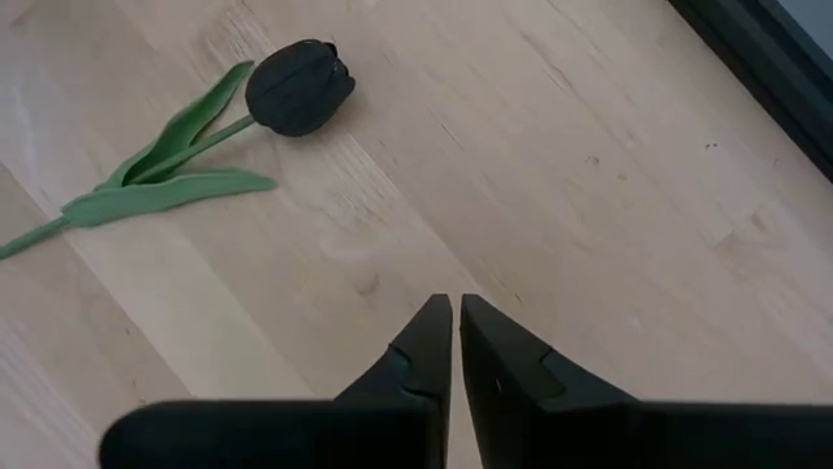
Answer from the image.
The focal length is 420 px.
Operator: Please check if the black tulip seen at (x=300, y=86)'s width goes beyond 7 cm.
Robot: no
